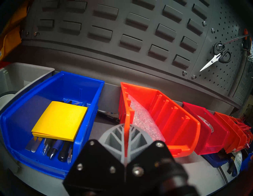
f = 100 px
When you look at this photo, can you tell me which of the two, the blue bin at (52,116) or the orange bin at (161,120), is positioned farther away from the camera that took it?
the orange bin
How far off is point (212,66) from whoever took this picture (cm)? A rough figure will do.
26 cm
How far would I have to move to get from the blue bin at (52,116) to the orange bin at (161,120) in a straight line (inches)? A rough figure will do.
8 in
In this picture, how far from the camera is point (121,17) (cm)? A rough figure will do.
19 cm
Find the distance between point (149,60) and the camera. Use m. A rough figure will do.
0.24 m
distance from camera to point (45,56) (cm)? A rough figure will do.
31 cm
